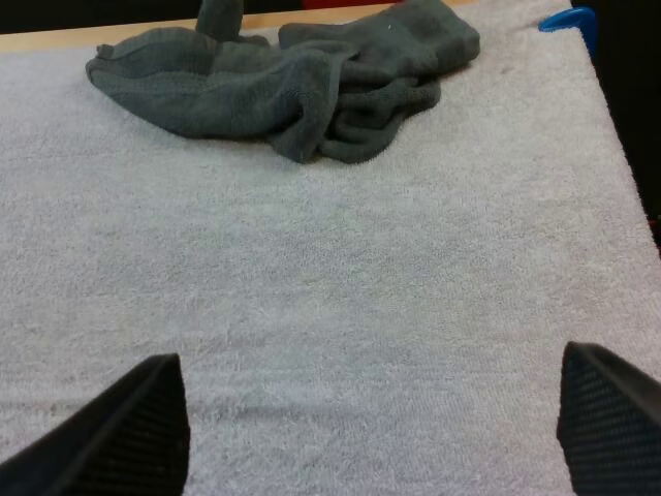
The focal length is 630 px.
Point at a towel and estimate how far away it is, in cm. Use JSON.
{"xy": [334, 93], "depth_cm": 49.3}
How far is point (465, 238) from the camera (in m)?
0.43
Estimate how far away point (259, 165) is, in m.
0.51
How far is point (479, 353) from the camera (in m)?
0.36
